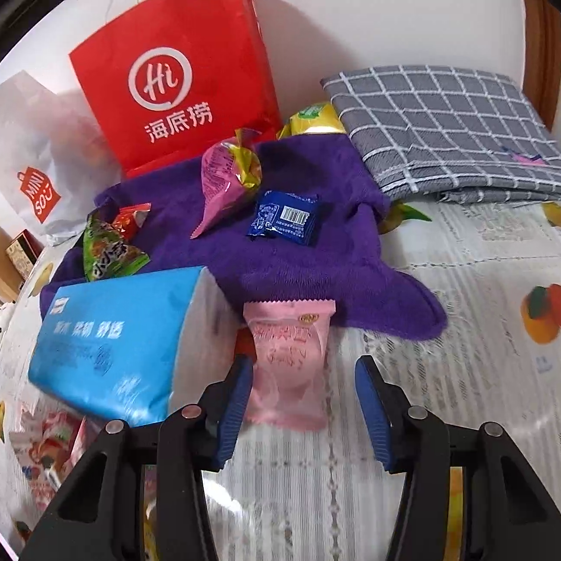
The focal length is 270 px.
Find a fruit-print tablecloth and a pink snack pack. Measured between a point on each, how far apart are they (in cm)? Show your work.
Fruit-print tablecloth: pixel (492, 302), depth ~ 15.4 cm
Pink snack pack: pixel (289, 367), depth ~ 13.5 cm
Gap in the image plane ~ 14.5 cm
Depth gap = 15.4 - 13.5 = 1.9 cm
Straight-line distance = sqrt(gap in the image plane**2 + depth gap**2) = sqrt(14.5**2 + 1.9**2) = 14.6 cm
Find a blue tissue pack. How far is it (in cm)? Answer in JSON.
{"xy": [117, 341], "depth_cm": 10.8}
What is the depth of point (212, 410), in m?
0.077
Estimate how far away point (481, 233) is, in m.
0.193
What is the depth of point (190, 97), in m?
0.221
